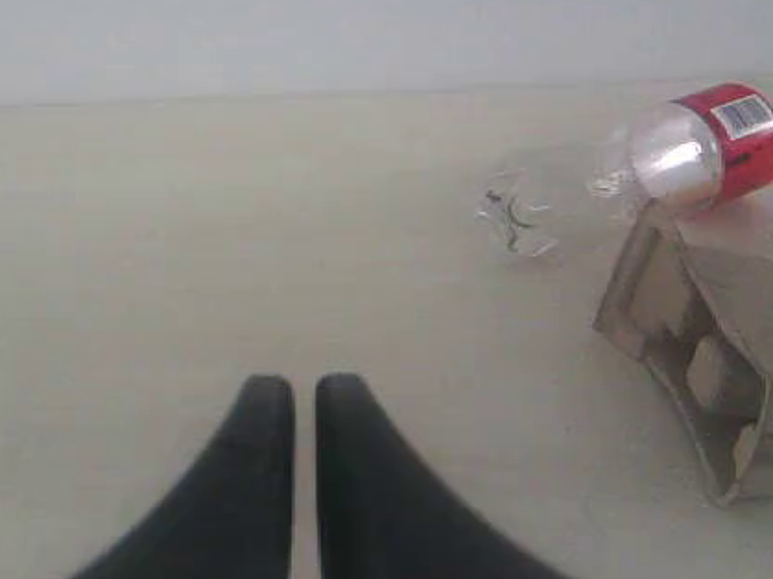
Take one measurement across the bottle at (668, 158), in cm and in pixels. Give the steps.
True span ≈ 6.0 cm
Edges: (651, 109), (688, 213)
Apparent span = √((688 − 651)² + (213 − 109)²) = 110 px
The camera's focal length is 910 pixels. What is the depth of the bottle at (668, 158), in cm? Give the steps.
Distance from the camera = focal length × true span / apparent span = 910 × 6.0 / 110 = 49.6 cm
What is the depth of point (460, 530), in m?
0.08
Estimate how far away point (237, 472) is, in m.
0.09
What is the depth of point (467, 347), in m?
0.43
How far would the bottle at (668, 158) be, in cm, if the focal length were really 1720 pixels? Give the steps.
Distance from the camera = focal length × true span / apparent span = 1720 × 6.0 / 110 = 93.8 cm
